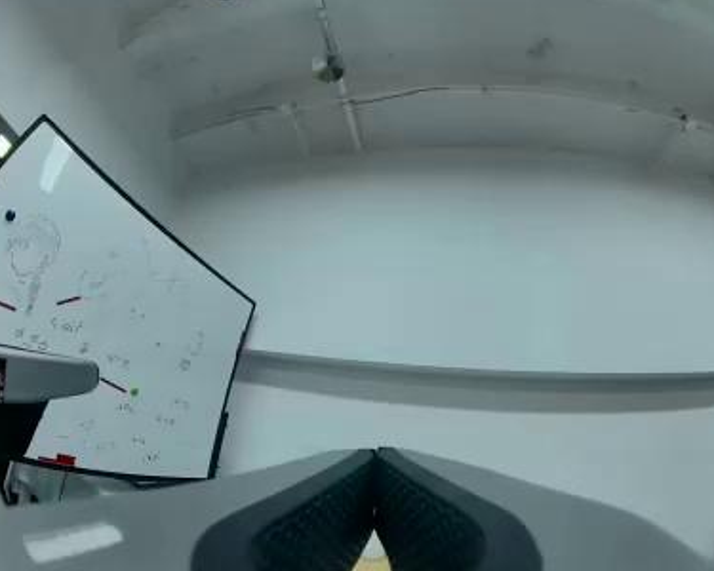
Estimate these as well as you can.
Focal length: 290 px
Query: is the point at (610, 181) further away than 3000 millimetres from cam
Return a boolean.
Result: false
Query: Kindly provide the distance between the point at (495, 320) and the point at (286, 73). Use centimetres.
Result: approximately 212.9 centimetres
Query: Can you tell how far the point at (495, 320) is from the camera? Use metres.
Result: approximately 1.176 metres
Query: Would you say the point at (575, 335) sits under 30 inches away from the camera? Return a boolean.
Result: false
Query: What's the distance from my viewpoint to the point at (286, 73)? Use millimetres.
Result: approximately 1822 millimetres
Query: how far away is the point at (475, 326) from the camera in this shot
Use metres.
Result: approximately 1.184 metres
